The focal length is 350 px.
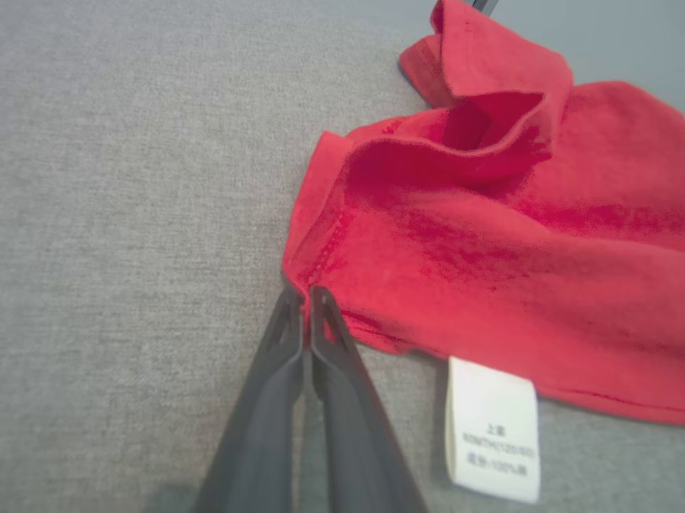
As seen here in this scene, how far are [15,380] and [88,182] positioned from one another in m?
0.07

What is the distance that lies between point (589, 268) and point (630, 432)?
0.204 feet

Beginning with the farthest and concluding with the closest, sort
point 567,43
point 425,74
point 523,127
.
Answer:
point 567,43
point 425,74
point 523,127

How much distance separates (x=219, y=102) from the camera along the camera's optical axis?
0.489 ft

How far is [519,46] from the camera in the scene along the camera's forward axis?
191 mm

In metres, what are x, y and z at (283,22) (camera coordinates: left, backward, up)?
(0.036, -0.218, 0.146)

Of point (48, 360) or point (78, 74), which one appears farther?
point (78, 74)

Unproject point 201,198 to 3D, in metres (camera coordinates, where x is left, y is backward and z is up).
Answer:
(0.049, -0.118, 0.020)

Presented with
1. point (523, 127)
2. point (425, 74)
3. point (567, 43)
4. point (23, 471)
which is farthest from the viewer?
point (567, 43)

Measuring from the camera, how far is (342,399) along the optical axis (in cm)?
6.9

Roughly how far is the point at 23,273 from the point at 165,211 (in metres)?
0.04

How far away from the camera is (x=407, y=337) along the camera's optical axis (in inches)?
4.30

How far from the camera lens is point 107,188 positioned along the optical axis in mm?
110

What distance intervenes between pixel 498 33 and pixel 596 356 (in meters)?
0.17

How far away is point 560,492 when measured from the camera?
10.6cm

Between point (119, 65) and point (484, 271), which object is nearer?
point (484, 271)

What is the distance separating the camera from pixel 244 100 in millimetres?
154

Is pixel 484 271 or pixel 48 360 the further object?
pixel 484 271

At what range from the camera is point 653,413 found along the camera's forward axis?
0.397 feet

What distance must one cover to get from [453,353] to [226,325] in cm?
6.9

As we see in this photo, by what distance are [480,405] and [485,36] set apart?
0.610 ft

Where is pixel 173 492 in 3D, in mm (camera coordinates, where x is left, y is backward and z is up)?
(40, -76, -56)

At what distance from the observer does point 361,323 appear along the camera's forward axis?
0.364 ft
